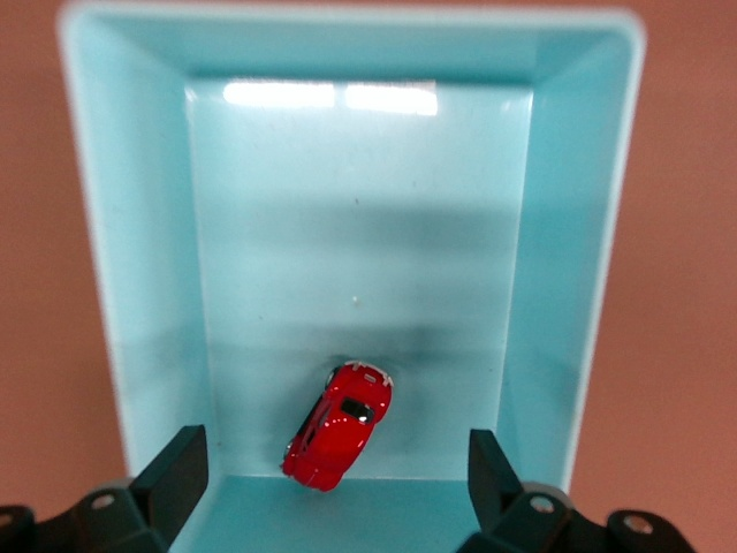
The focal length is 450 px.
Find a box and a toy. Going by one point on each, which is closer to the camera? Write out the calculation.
Box: at (144, 252), depth ~ 25.1 cm
Toy: at (340, 424), depth ~ 29.9 cm
Compare the depths: 25.1 < 29.9
Closer to the camera: box
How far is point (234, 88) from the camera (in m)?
0.29
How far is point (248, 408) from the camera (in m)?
0.35
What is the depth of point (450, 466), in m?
0.36
